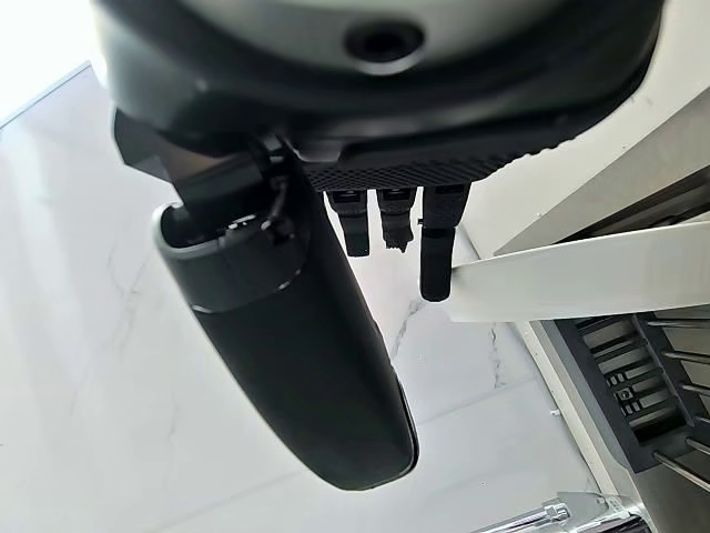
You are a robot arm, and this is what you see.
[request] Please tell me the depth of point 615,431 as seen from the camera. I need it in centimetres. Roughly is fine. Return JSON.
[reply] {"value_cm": 30}
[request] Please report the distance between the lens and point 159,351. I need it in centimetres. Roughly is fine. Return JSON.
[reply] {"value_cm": 57}
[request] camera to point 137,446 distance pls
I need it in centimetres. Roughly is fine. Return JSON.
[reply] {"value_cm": 57}
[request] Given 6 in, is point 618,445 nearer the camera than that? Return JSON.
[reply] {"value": false}
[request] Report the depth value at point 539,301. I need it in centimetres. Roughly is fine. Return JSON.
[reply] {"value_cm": 14}
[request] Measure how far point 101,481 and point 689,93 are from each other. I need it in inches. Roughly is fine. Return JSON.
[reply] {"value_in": 33}
